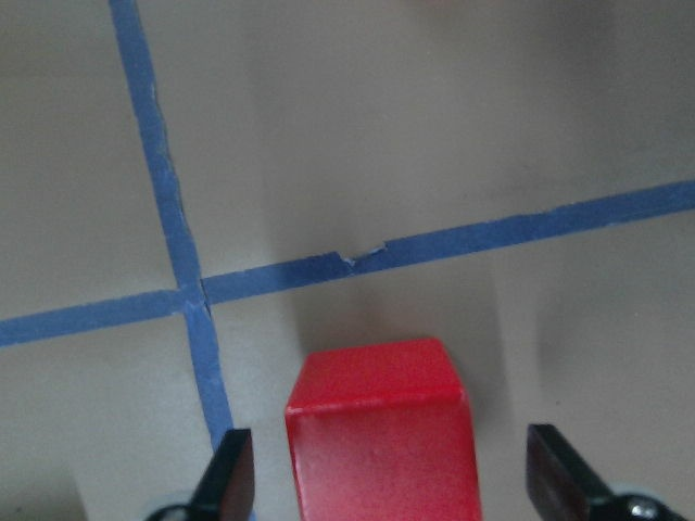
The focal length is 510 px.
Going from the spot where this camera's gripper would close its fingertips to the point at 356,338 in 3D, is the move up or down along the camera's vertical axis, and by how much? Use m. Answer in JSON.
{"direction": "up", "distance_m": 0.030}

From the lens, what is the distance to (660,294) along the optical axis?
0.173 m

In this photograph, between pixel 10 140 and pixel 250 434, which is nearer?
pixel 250 434

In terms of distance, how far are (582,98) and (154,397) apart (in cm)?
18.3

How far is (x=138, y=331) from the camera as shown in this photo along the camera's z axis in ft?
0.603

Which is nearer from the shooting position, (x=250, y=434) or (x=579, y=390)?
(x=250, y=434)

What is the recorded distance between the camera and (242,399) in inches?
7.30

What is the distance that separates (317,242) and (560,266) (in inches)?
3.31

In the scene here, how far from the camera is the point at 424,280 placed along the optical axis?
176mm

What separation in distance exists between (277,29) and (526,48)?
0.269 feet

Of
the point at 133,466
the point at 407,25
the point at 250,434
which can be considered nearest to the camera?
the point at 250,434

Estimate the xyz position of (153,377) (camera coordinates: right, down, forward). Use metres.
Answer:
(-0.072, 0.043, 0.186)

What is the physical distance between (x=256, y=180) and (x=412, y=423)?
9.6 cm

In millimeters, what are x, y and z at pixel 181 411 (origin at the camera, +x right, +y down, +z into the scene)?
(-62, 56, 187)

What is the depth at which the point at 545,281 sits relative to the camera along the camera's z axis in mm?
174

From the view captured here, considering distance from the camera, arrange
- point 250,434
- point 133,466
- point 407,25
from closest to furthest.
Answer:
point 250,434 < point 407,25 < point 133,466

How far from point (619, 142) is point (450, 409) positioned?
4.21 inches

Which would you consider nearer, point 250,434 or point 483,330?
point 250,434

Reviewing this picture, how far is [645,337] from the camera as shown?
17.5 centimetres

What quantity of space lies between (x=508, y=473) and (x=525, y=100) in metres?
0.116

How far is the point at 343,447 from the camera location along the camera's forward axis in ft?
0.434

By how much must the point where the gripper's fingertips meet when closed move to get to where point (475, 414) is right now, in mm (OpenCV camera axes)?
(33, -2, 22)

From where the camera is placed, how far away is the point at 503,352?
17.8 cm

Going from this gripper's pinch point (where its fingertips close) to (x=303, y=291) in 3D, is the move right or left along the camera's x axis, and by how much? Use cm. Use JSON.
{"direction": "left", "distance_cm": 2.8}

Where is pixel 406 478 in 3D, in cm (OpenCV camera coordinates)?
(1.5, 5.7, 13.2)

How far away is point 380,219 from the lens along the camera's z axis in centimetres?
17.4

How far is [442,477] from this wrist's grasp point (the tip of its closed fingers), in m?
0.031
